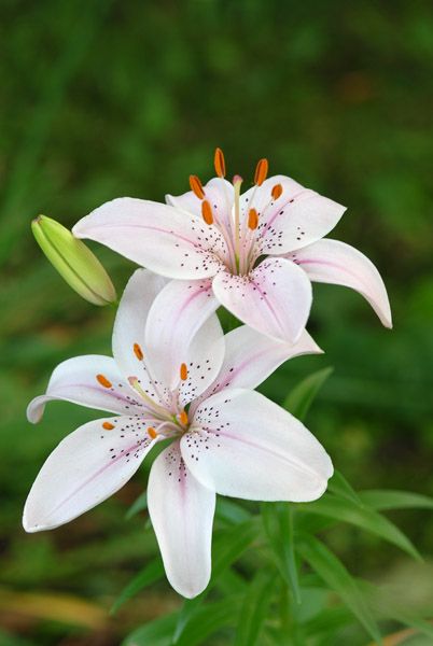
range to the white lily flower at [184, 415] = 0.692 meters
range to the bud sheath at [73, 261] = 0.696 meters
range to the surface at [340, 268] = 0.683 meters
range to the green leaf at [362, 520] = 0.725 meters
